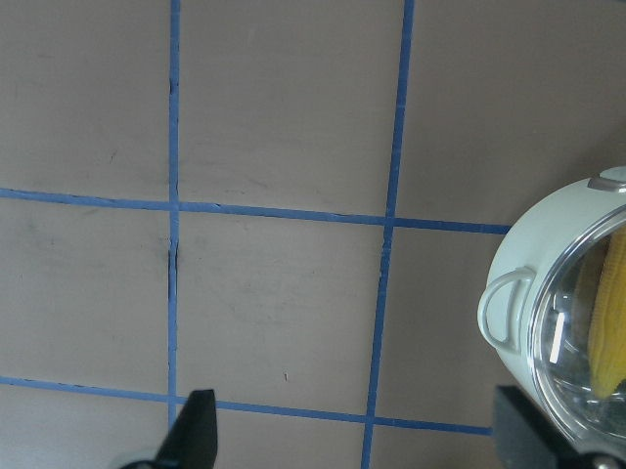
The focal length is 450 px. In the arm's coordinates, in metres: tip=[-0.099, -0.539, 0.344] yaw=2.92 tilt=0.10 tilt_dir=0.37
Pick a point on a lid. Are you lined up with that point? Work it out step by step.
Lid: at (577, 341)
Spot straight below the gripper: (354, 237)
Gap right in the image ≈ 0.216 m
Gap up in the image ≈ -0.090 m
Image right, in the arm's axes = (cos(yaw), sin(yaw)) = (cos(2.92), sin(2.92)) = (-0.976, 0.220)
Image up, in the arm's axes = (-sin(yaw), cos(yaw)) = (-0.220, -0.976)
Move = gap right × image right + gap up × image up = 0.216 × (-0.976, 0.220) + (-0.090) × (-0.220, -0.976) = (-0.191, 0.135) m
Target = tip + move = (-0.099, -0.539) + (-0.191, 0.135) = (-0.290, -0.404) m
Length of the move = √((-0.191)² + 0.135²) = 0.234 m
Lined up (within 0.02 m)? 0.234 ≥ 0.02, so no
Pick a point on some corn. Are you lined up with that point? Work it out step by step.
Corn: at (607, 331)
Spot straight below the gripper: (354, 237)
Gap right in the image ≈ 0.236 m
Gap up in the image ≈ -0.075 m
Image right, in the arm's axes = (cos(yaw), sin(yaw)) = (cos(2.92), sin(2.92)) = (-0.976, 0.220)
Image up, in the arm's axes = (-sin(yaw), cos(yaw)) = (-0.220, -0.976)
Move = gap right × image right + gap up × image up = 0.236 × (-0.976, 0.220) + (-0.075) × (-0.220, -0.976) = (-0.214, 0.125) m
Target = tip + move = (-0.099, -0.539) + (-0.214, 0.125) = (-0.313, -0.414) m
Length of the move = √((-0.214)² + 0.125²) = 0.248 m
Lined up (within 0.02 m)? 0.248 ≥ 0.02, so no
